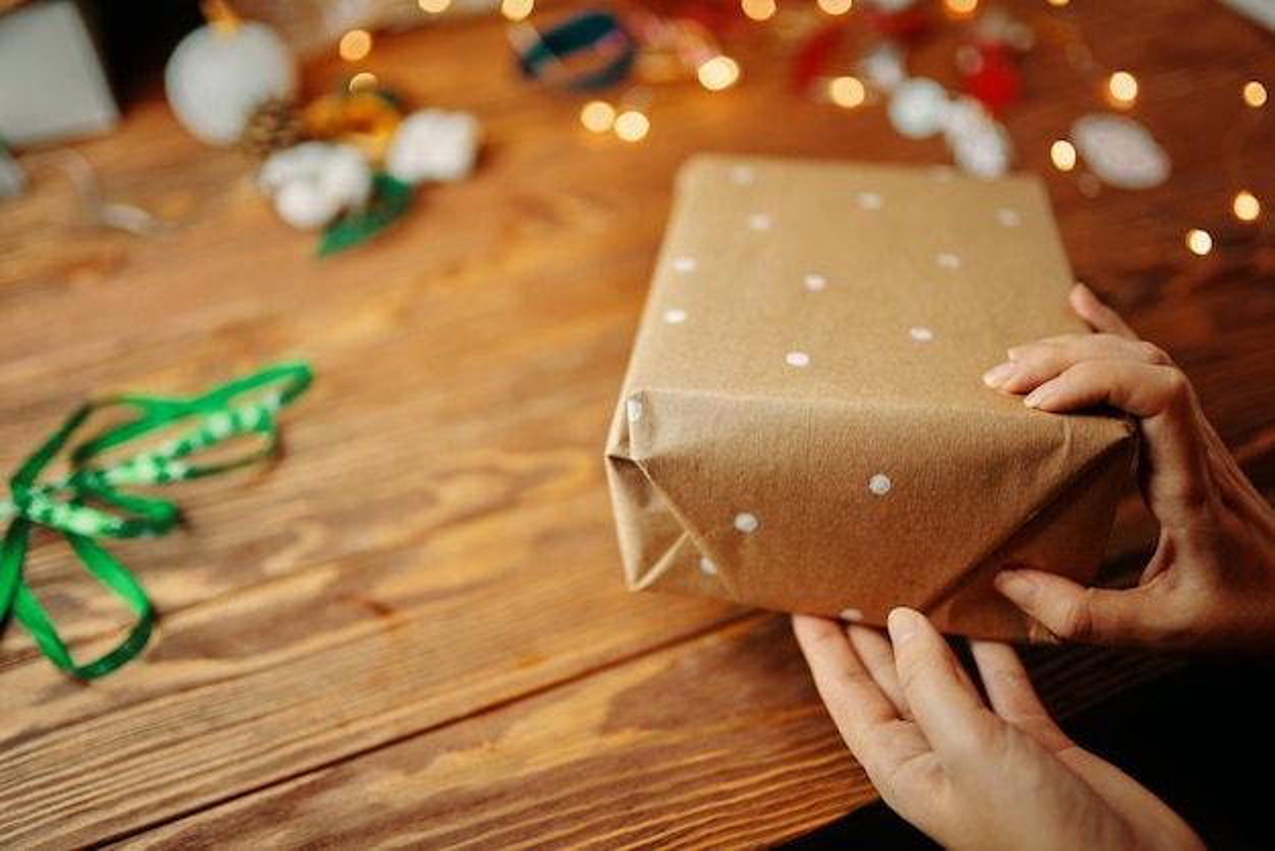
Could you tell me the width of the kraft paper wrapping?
18.1cm

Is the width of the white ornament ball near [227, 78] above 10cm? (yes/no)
no

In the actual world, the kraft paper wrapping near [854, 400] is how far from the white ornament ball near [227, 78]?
40.7cm

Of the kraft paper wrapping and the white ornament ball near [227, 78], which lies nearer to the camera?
the kraft paper wrapping

